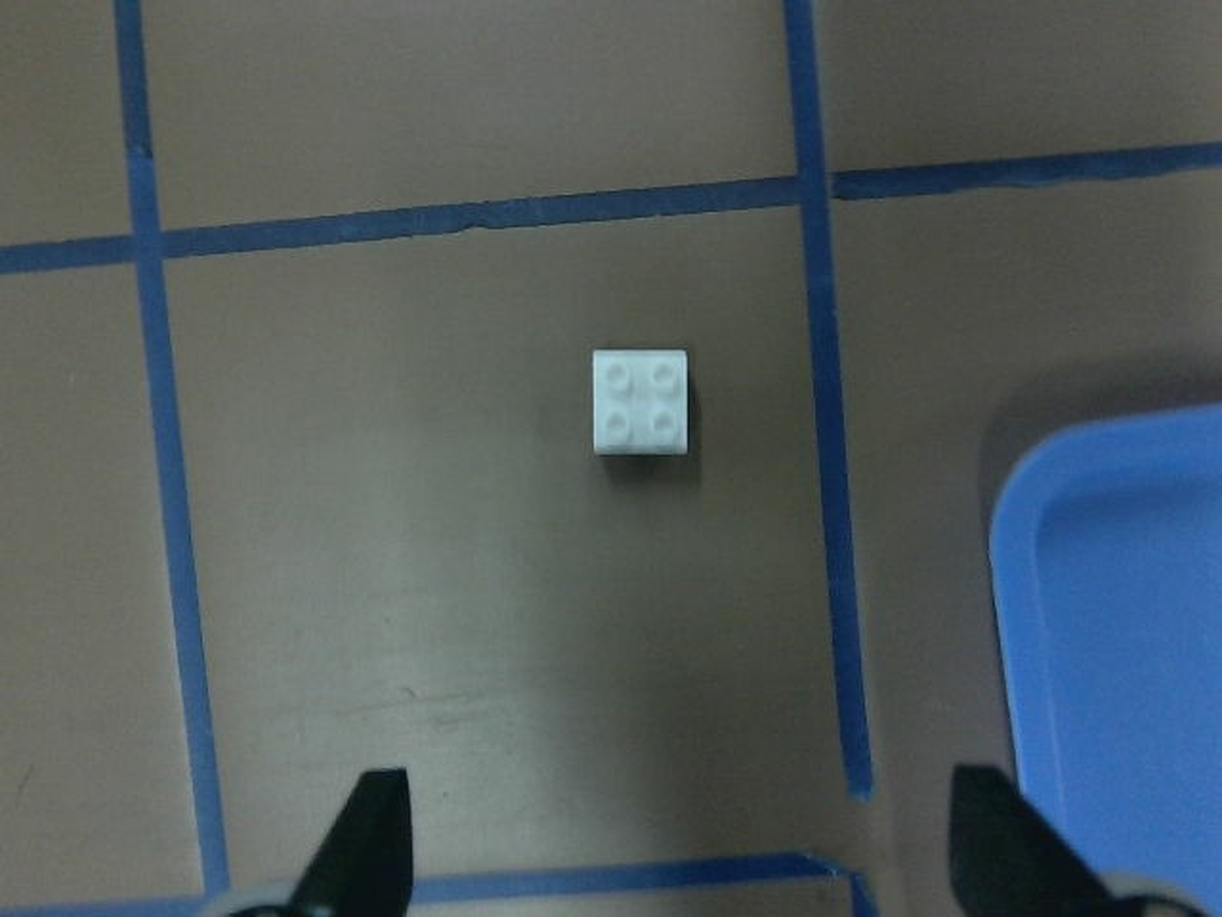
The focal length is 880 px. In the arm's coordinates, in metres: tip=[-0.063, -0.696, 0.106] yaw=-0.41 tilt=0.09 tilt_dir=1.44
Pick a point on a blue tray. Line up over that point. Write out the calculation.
Blue tray: at (1110, 514)
Spot straight below the gripper: (661, 608)
Gap right in the image ≈ 0.159 m
Gap up in the image ≈ 0.034 m
Image right, in the arm's axes = (cos(yaw), sin(yaw)) = (cos(-0.41), sin(-0.41)) = (0.917, -0.399)
Image up, in the arm's axes = (-sin(yaw), cos(yaw)) = (0.399, 0.917)
Move = gap right × image right + gap up × image up = 0.159 × (0.917, -0.399) + 0.034 × (0.399, 0.917) = (0.159, -0.032) m
New position = tip + move = (-0.063, -0.696) + (0.159, -0.032) = (0.096, -0.728) m
Distance to move = √(0.159² + (-0.032)²) = 0.162 m
Lined up before moving (within 0.02 m)? 0.162 ≥ 0.02, so no
